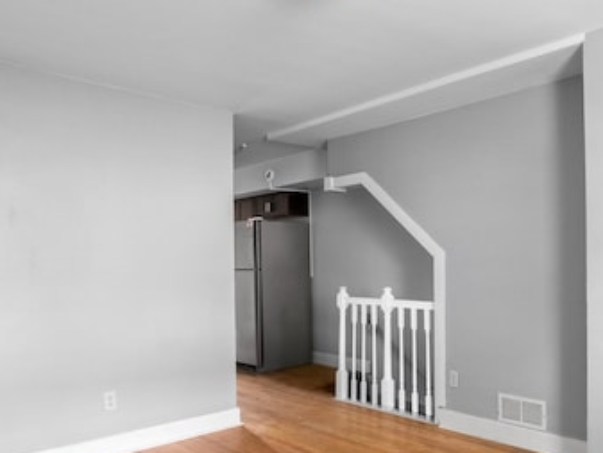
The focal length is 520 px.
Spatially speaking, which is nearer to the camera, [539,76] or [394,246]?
[539,76]

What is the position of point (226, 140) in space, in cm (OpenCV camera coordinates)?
(-56, -66, 422)

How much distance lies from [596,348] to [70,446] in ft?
10.3

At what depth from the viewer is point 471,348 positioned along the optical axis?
146 inches

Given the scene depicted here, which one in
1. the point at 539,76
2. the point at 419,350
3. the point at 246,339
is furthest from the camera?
the point at 246,339

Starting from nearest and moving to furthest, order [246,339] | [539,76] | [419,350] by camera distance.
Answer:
[539,76] < [419,350] < [246,339]

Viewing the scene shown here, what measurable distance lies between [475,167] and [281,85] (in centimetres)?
149

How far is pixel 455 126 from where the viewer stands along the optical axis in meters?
3.89

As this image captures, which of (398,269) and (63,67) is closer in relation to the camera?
(63,67)

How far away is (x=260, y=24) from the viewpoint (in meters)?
2.73

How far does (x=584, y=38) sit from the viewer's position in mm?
2714

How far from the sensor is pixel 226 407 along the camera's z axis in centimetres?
401

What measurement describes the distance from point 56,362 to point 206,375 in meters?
1.03

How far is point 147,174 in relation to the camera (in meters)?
3.81

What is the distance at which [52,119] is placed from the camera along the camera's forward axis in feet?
11.4

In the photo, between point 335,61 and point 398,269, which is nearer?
point 335,61

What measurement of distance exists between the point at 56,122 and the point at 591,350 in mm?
3412

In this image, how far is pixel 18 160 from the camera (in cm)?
333

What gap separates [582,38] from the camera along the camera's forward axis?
2.72 metres

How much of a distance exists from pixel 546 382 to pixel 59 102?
3.58m

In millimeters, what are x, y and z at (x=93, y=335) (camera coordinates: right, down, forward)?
(-1314, 711, 3500)

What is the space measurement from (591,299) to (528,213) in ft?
2.98

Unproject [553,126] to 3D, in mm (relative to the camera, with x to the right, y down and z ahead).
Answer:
(1644, -647, 3285)
